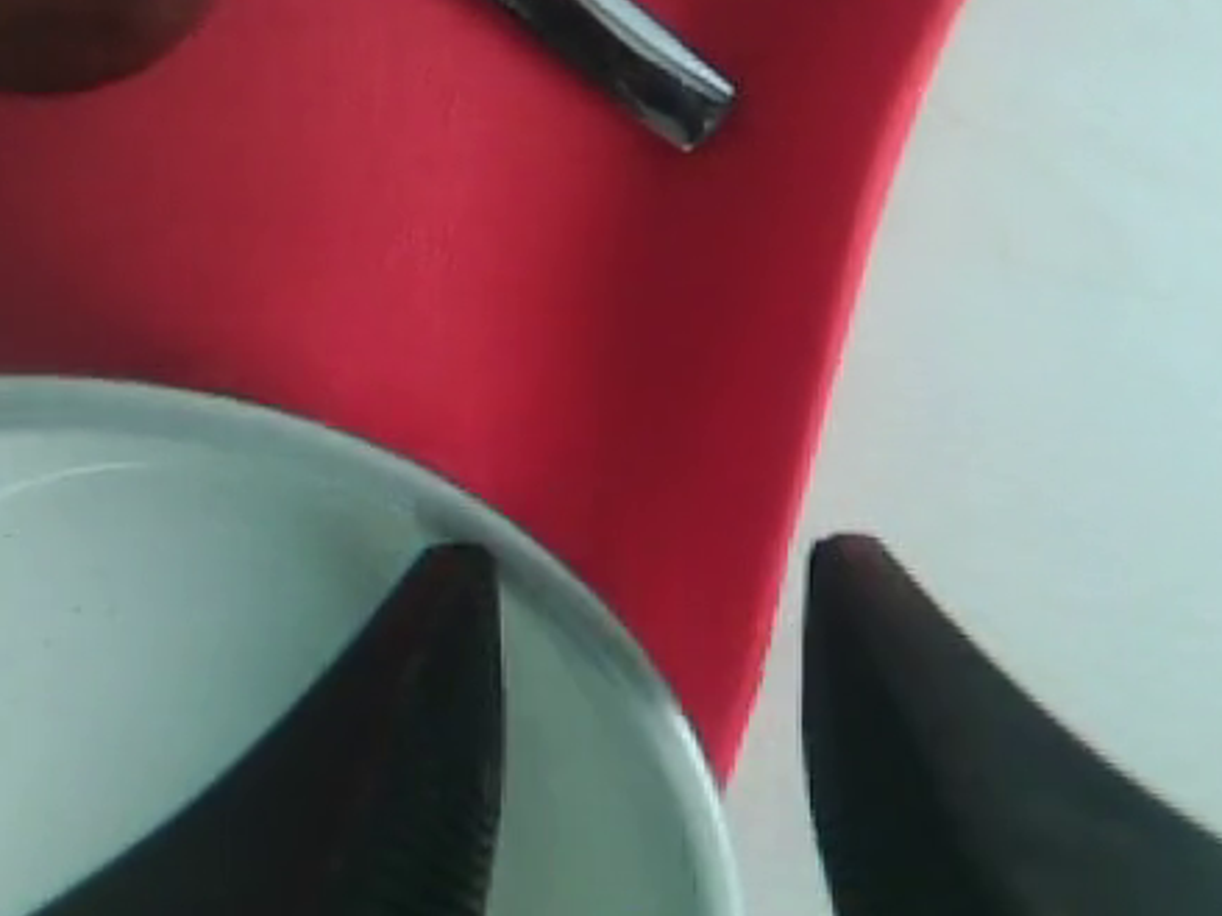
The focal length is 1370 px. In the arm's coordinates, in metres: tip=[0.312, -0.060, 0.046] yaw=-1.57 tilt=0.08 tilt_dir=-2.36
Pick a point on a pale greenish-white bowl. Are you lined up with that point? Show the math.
Pale greenish-white bowl: at (82, 705)
Where the gripper would land: (616, 358)
Gap right in the image ≈ -0.064 m
Gap up in the image ≈ -0.038 m
Image right, in the arm's axes = (cos(yaw), sin(yaw)) = (cos(-1.57), sin(-1.57)) = (0.001, -1.000)
Image up, in the arm's axes = (-sin(yaw), cos(yaw)) = (1.000, 0.001)
Move = gap right × image right + gap up × image up = -0.064 × (0.001, -1.000) + (-0.038) × (1.000, 0.001) = (-0.038, 0.064) m
New position = tip + move = (0.312, -0.060) + (-0.038, 0.064) = (0.274, 0.004) m
Distance to move = √((-0.038)² + 0.064²) = 0.074 m
Lined up (within 0.02 m)? 0.074 ≥ 0.02, so no
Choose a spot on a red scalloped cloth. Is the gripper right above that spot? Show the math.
Red scalloped cloth: at (443, 263)
Where the gripper would land: (616, 358)
Gap right in the image ≈ -0.021 m
Gap up in the image ≈ 0.012 m
Image right, in the arm's axes = (cos(yaw), sin(yaw)) = (cos(-1.57), sin(-1.57)) = (0.001, -1.000)
Image up, in the arm's axes = (-sin(yaw), cos(yaw)) = (1.000, 0.001)
Move = gap right × image right + gap up × image up = -0.021 × (0.001, -1.000) + 0.012 × (1.000, 0.001) = (0.012, 0.021) m
New position = tip + move = (0.312, -0.060) + (0.012, 0.021) = (0.324, -0.039) m
Distance to move = √(0.012² + 0.021²) = 0.024 m
Lined up (within 0.02 m)? 0.024 ≥ 0.02, so no
